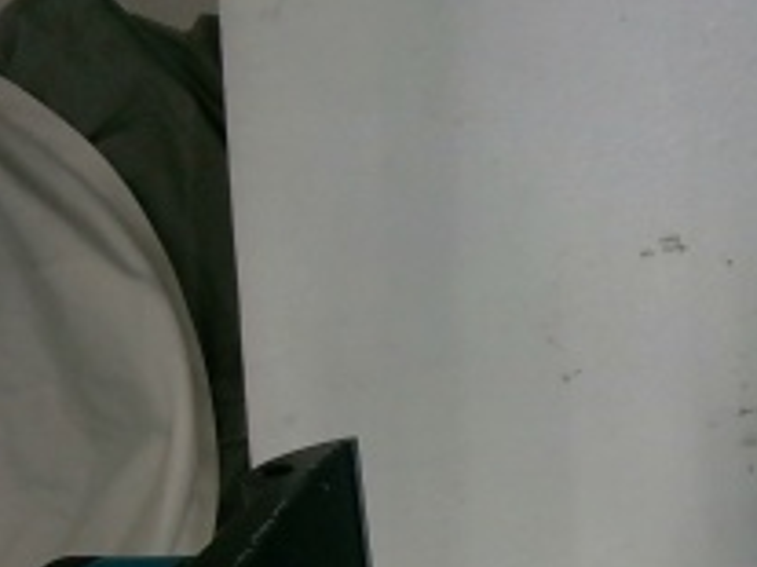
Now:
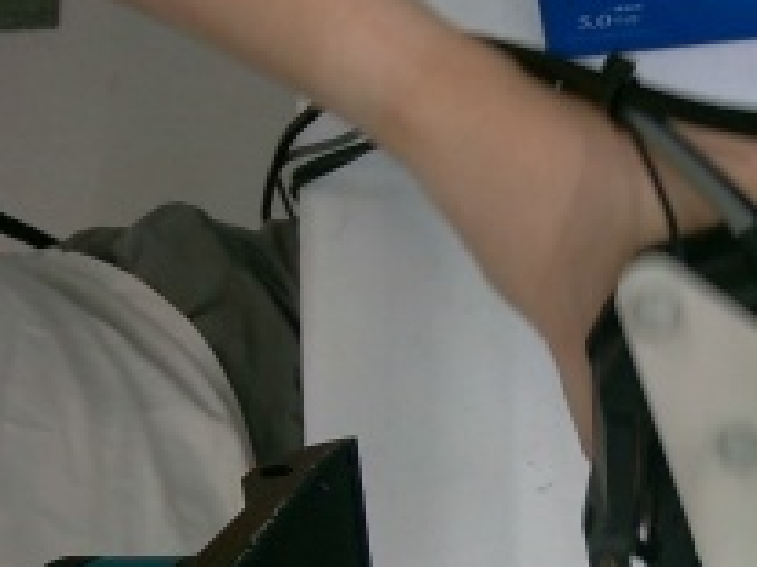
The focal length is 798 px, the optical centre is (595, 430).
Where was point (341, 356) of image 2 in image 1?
[292, 189]
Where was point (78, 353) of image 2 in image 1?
out of view
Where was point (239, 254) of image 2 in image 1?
[158, 53]
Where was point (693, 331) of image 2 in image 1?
moved
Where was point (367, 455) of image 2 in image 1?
[330, 328]
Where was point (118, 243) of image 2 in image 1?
out of view
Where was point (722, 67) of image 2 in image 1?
out of view
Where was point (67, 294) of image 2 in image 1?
out of view
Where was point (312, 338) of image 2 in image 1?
[251, 164]
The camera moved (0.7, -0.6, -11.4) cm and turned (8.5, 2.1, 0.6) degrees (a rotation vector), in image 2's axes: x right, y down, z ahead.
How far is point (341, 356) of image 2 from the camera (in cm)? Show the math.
Match in image 1: (292, 189)
Lens distortion: small
Without the rotation = (292, 189) rotated by (-8.5, -2.1, -0.6) degrees = (267, 314)
Shift in x = 267 − 341 = -74 px
Pixels from centre = 267 − 595 = -328 px
Depth = (focal length × move right − pixels from centre × move ahead) / shift = (798 × 0.7 − (-328) × (-11.4)) / (-74) = (558.6 − 3739.2) / (-74) = -3180.6 / (-74) = 43.0 cm
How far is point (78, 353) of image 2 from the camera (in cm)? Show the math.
Match in image 1: out of view, so can't triangulate
Depth ≈ 39.3 cm
